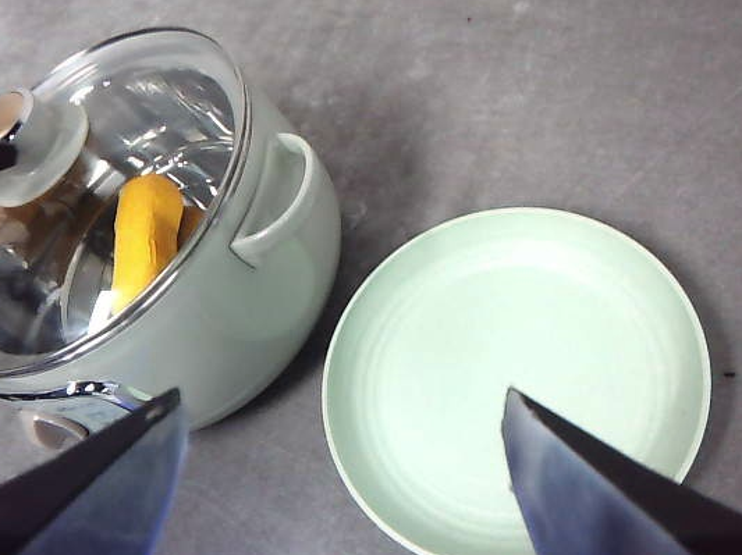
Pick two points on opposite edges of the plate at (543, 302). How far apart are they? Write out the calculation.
Real span ≈ 19.7 cm
Edge pixels: (349, 488), (673, 277)
Span in pixels = √((673 − 349)² + (488 − 277)²) = 387 px
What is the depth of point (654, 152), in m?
0.375
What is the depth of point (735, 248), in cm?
33.2
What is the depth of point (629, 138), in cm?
38.6
